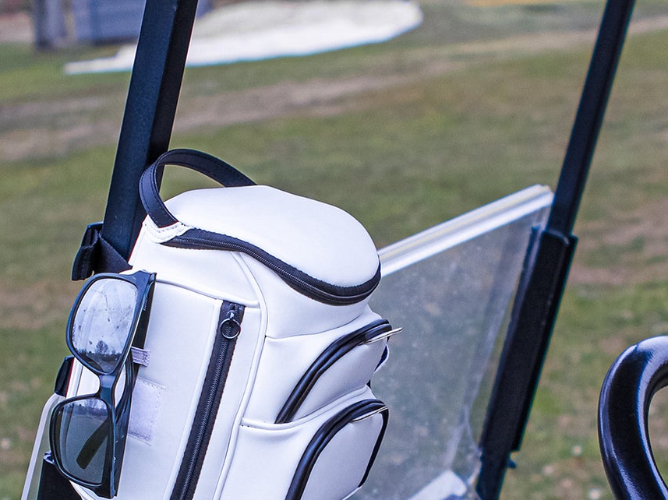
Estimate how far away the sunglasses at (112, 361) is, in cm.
109.9
